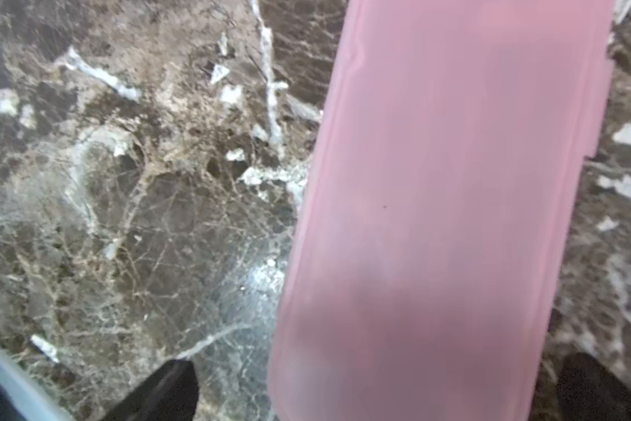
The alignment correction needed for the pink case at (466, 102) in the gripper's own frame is 3.0cm right and 5.0cm up.
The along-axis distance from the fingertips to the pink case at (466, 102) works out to 5.6cm.
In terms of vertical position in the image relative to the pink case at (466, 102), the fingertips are further down.
